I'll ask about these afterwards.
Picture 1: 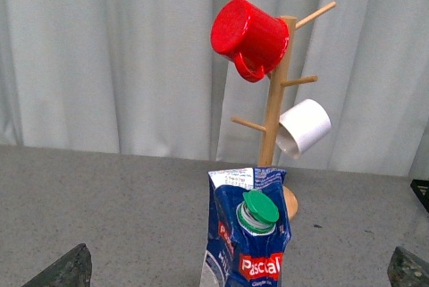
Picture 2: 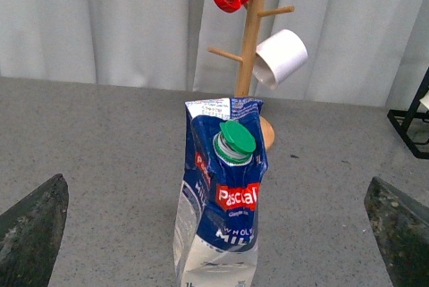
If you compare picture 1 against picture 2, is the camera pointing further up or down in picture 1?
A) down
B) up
B
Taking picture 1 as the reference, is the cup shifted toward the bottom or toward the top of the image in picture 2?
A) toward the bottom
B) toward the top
B
